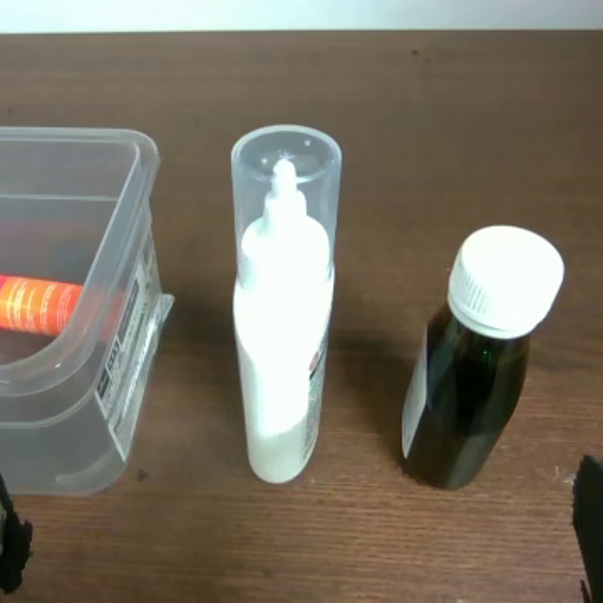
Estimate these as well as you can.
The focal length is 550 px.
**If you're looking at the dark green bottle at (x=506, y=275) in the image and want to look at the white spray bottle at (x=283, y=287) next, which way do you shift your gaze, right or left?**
Left.

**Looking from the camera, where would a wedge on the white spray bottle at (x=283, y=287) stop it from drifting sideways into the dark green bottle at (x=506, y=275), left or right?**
Right.

